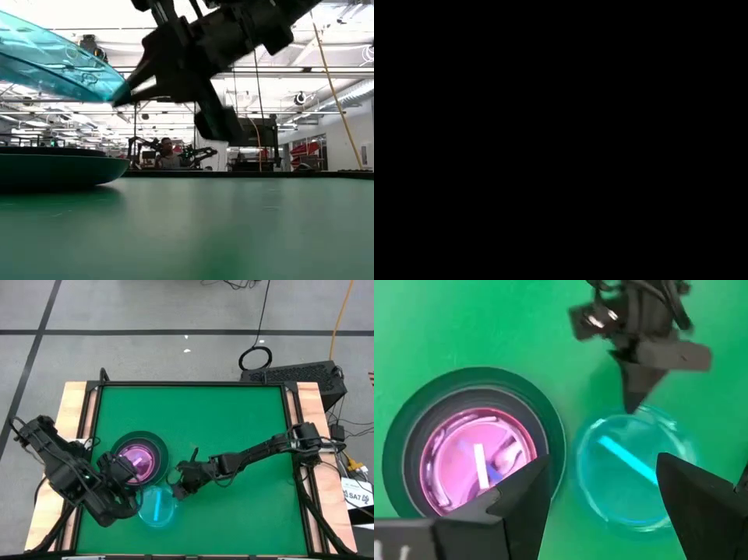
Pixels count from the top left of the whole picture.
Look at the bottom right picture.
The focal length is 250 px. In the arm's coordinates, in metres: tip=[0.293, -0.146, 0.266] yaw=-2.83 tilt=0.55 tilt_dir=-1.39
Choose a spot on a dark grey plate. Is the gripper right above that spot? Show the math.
Dark grey plate: pixel (401, 447)
Going straight down, the gripper lands at: (573, 471)
Error right in the image ≈ -0.237 m
Error up in the image ≈ 0.033 m
Image right, in the arm's axes = (cos(yaw), sin(yaw)) = (cos(-2.83), sin(-2.83)) = (-0.952, -0.307)
Image up, in the arm's axes = (-sin(yaw), cos(yaw)) = (0.307, -0.952)
Move = error right × image right + error up × image up = -0.237 × (-0.952, -0.307) + 0.033 × (0.307, -0.952) = (0.236, 0.041) m
New position = tip + move = (0.293, -0.146) + (0.236, 0.041) = (0.529, -0.105) m
Length of the move = √(0.236² + 0.041²) = 0.240 m
Lined up (within 0.02 m)? 0.240 ≥ 0.02, so no
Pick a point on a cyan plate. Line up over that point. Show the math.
Cyan plate: pixel (636, 475)
Going straight down, the gripper lands at: (573, 471)
Error right in the image ≈ 0.089 m
Error up in the image ≈ -0.005 m
Image right, in the arm's axes = (cos(yaw), sin(yaw)) = (cos(-2.83), sin(-2.83)) = (-0.952, -0.307)
Image up, in the arm's axes = (-sin(yaw), cos(yaw)) = (0.307, -0.952)
Move = error right × image right + error up × image up = 0.089 × (-0.952, -0.307) + (-0.005) × (0.307, -0.952) = (-0.086, -0.023) m
New position = tip + move = (0.293, -0.146) + (-0.086, -0.023) = (0.207, -0.169) m
Length of the move = √((-0.086)² + (-0.023)²) = 0.089 m
Lined up before moving (within 0.02 m)? 0.089 ≥ 0.02, so no
